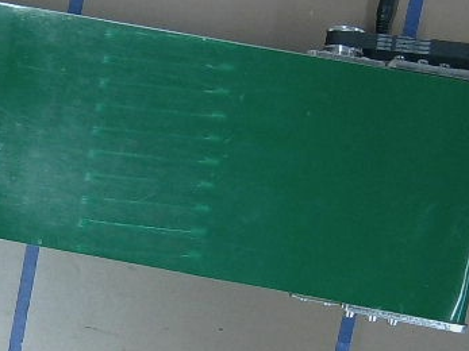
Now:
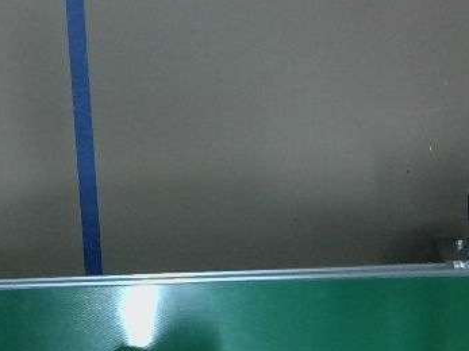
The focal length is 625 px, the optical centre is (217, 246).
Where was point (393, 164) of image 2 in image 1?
[287, 16]
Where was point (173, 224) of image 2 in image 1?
[134, 23]
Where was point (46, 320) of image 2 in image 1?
[48, 38]
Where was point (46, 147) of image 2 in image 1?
out of view
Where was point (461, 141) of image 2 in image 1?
[330, 11]
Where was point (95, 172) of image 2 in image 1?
out of view
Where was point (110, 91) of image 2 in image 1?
out of view
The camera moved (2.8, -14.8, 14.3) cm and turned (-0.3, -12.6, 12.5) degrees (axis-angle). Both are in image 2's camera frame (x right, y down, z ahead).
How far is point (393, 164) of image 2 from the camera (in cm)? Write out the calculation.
In image 1: (287, 16)
Lens distortion: small
Corrected for the turn = (287, 16) rotated by (0.3, 12.6, -12.5) degrees = (376, -23)
Shift in y = -23 - 164 = -187 px
Pixels from centre = -23 - 246 = -269 px
Depth = (focal length * move down - pixels from centre * move ahead) / shift = (625 * (-14.8) - (-269) * 14.3) / (-187) = (-9250 - (-3846.7)) / (-187) = -5403.3 / (-187) = 28.9 cm
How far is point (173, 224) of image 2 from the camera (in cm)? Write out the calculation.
In image 1: (134, 23)
Lens distortion: small
Corrected for the turn = (134, 23) rotated by (0.3, 12.6, -12.5) degrees = (225, 30)
Shift in y = 30 - 224 = -194 px
Pixels from centre = 30 - 246 = -216 px
Depth = (focal length * move down - pixels from centre * move ahead) / shift = (625 * (-14.8) - (-216) * 14.3) / (-194) = (-9250 - (-3088.8)) / (-194) = -6161.2 / (-194) = 31.8 cm
